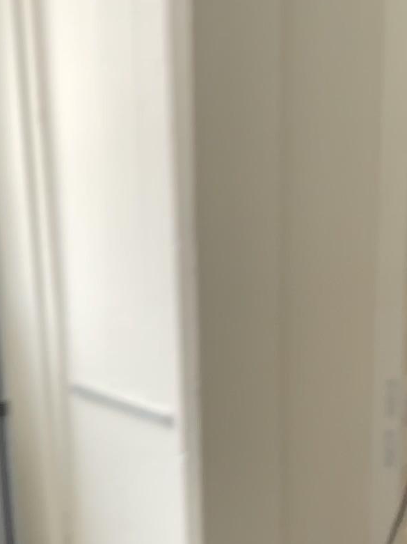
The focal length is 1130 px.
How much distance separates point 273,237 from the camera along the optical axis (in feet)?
6.55

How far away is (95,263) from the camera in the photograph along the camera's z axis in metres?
1.96

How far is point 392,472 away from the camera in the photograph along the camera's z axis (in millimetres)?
2327

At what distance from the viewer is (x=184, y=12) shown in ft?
5.67

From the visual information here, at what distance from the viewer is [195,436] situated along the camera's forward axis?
75.4 inches

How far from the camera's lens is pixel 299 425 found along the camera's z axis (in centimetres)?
220

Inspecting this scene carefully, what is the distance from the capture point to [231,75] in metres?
1.83

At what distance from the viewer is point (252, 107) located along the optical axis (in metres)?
1.88
